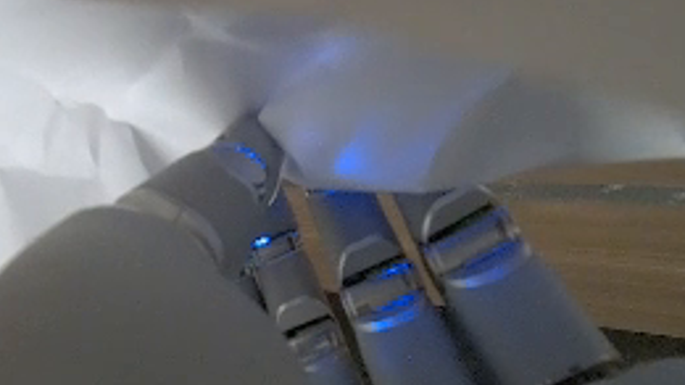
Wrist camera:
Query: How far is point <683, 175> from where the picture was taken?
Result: It's roughly 257 millimeters from the lens.
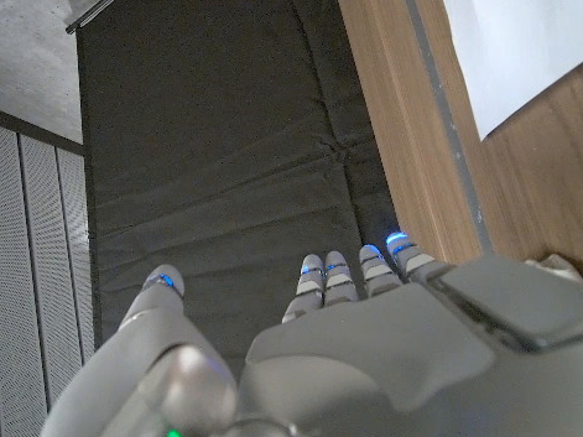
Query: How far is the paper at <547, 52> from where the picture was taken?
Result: It's roughly 141 millimeters from the lens.
